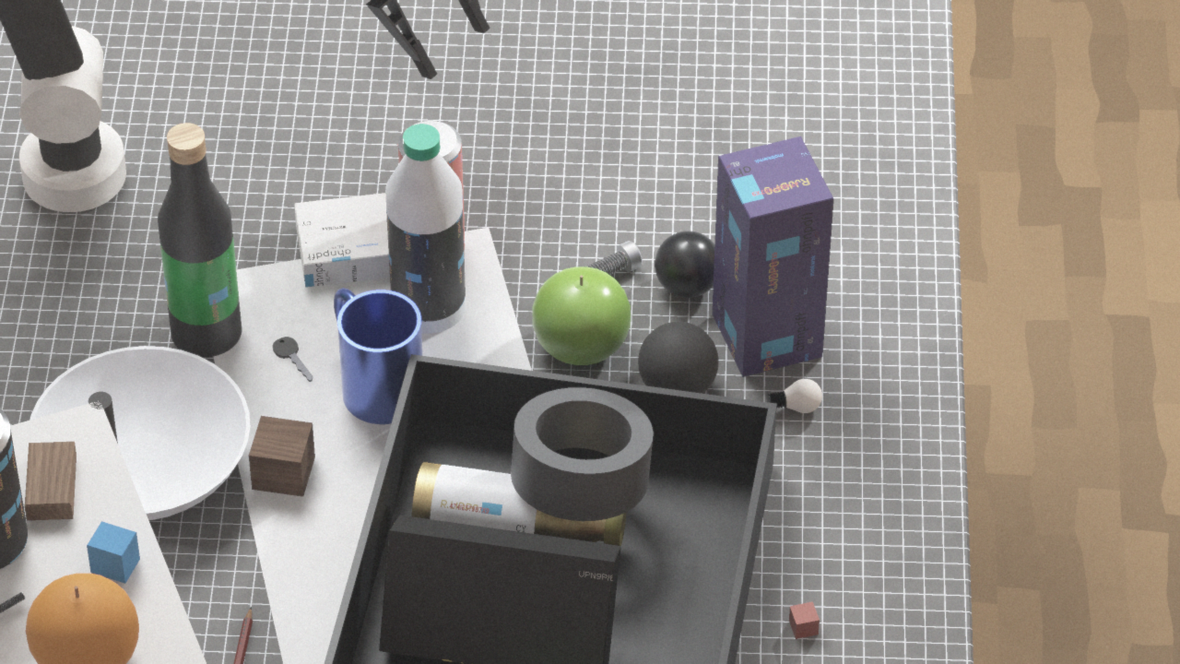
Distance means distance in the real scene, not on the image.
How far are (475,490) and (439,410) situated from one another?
135 mm

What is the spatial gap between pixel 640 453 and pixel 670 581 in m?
0.116

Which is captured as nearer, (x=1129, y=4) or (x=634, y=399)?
(x=634, y=399)

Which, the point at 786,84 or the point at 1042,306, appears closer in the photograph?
the point at 786,84

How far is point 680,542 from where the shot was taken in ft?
10.104

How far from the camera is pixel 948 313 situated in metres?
3.254

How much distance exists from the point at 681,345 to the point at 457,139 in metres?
0.259

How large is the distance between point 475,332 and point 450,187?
0.157 meters

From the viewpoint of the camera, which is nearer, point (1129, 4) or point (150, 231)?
point (150, 231)

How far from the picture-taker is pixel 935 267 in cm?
328.9

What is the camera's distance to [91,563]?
2684 mm

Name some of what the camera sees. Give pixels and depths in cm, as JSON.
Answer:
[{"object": "ball", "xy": [686, 264], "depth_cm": 322.4}, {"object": "mug", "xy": [375, 349], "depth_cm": 310.2}]

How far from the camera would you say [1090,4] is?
4.750m

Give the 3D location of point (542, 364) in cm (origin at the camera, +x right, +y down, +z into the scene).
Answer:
(-4.0, 2.7, 321.4)

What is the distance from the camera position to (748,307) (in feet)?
10.305

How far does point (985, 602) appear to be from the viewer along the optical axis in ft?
13.512

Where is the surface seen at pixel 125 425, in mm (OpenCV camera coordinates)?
(-382, 77, 3160)

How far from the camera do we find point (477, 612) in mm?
2960
